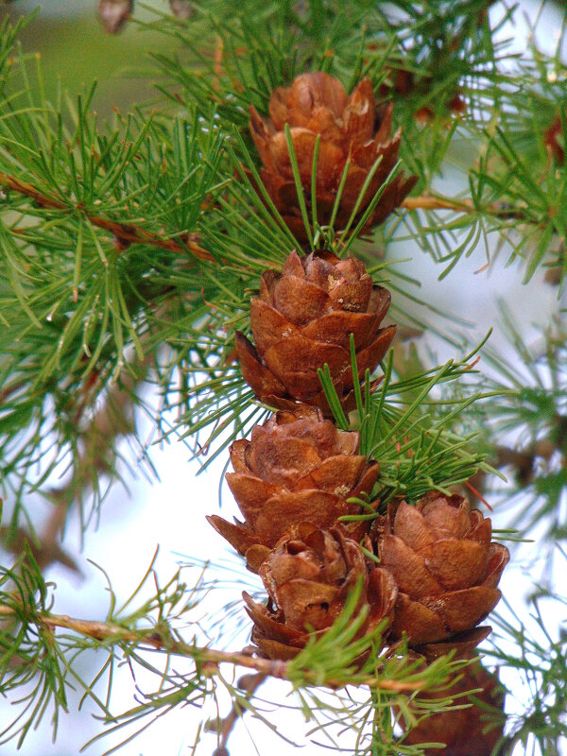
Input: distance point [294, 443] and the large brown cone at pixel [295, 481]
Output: 0.6 centimetres.
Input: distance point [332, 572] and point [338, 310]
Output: 4.3 centimetres.
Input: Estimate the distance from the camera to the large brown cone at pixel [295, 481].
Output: 19.6 centimetres.
